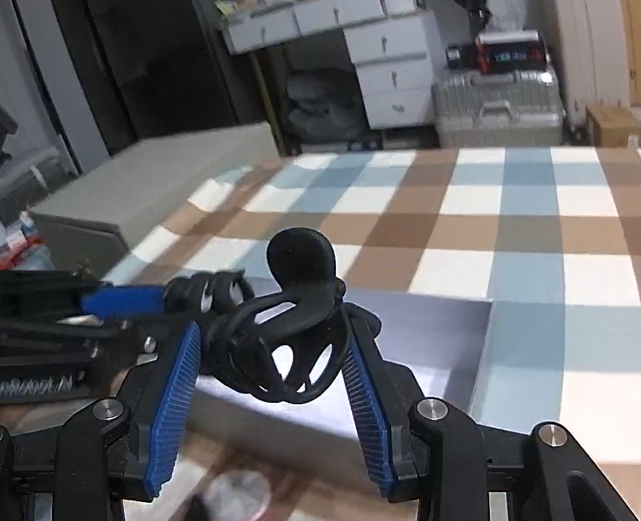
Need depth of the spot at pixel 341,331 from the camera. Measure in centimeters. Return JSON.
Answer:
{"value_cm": 10.9}
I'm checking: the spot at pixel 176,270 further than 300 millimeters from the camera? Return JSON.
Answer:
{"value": true}
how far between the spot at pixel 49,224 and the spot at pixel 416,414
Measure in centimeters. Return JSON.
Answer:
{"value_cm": 78.9}
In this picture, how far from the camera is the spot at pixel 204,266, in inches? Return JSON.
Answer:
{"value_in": 17.4}
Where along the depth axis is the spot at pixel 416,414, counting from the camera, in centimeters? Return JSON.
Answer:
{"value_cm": 7.5}
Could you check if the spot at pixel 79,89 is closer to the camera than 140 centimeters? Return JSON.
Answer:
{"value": false}
